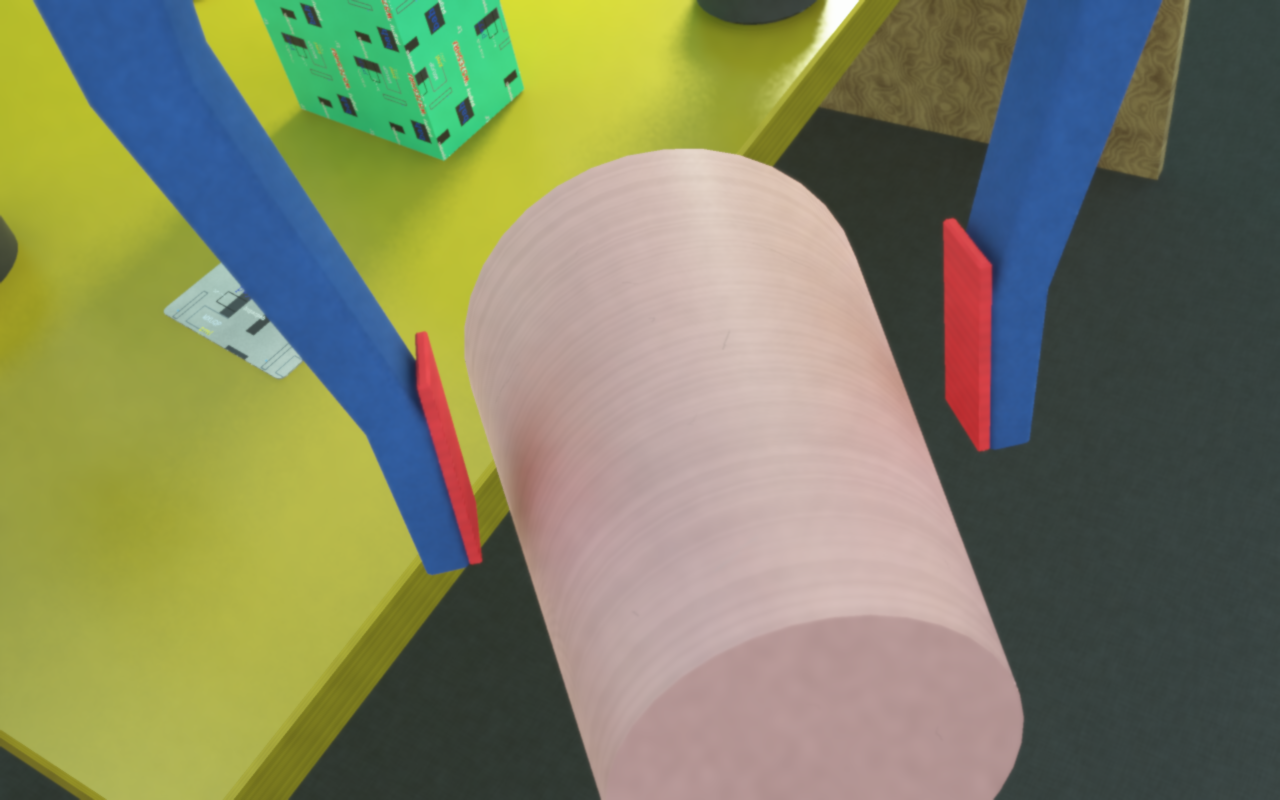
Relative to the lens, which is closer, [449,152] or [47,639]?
[47,639]

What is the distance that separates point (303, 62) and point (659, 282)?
1.730ft

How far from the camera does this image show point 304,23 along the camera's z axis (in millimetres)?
637

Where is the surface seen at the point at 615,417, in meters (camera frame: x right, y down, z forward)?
(-0.003, 0.002, 0.174)

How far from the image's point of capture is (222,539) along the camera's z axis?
510mm

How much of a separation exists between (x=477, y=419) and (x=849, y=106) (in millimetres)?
1266

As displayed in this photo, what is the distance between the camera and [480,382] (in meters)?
0.22

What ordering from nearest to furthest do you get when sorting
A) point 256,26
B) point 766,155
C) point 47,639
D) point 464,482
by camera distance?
point 464,482
point 47,639
point 766,155
point 256,26

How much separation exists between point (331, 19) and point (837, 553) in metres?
0.54

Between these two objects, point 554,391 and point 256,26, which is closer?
point 554,391

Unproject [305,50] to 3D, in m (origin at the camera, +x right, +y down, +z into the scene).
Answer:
(-0.166, -0.173, 0.654)

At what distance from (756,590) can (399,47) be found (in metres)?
0.51

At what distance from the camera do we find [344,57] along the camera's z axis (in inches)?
25.05

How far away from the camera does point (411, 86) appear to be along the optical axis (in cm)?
61.8

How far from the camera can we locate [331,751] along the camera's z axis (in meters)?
1.21

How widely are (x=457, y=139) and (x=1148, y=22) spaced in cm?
52.4

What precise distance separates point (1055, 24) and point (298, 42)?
557mm

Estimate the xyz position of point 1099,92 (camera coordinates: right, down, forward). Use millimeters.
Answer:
(55, -37, 158)

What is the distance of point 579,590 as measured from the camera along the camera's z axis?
0.540 feet

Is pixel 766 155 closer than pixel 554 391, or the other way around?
pixel 554 391

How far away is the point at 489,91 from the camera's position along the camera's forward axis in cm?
65.5

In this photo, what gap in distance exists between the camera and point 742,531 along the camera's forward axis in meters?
0.15

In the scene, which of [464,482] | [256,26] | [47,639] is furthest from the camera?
[256,26]
